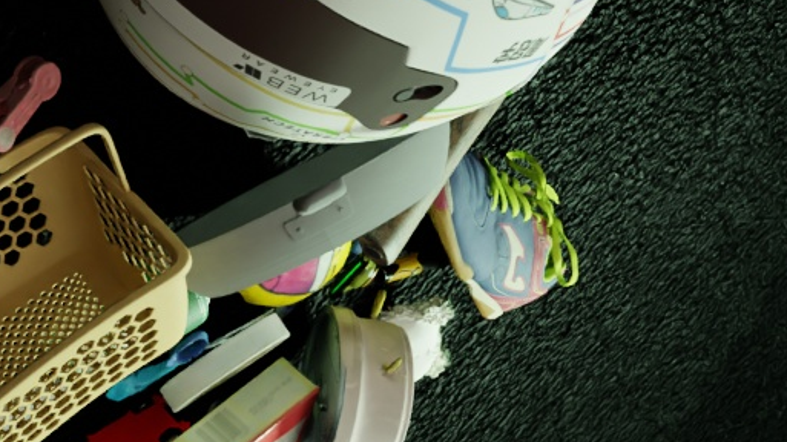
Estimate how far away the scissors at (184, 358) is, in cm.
92.5
